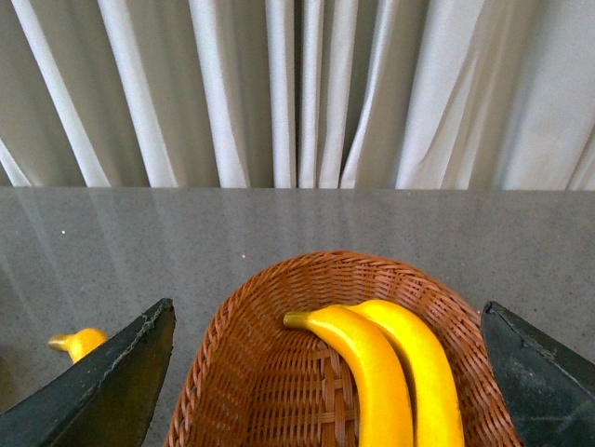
(1) How far above or below the gripper's pointing line does the wicker basket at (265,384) sit in the in-hand camera?
1) 0.212 m up
2) 0.212 m down
Solution: 2) 0.212 m down
(2) For alignment with the wicker basket, is a left correction of the hand required?
1) No
2) Yes
Solution: 2) Yes
(3) If we only count the gripper's forward direction, how far is the wicker basket from the fingertips?
1) 0.215 m
2) 0.136 m
3) 0.087 m
4) 0.338 m
Solution: 2) 0.136 m
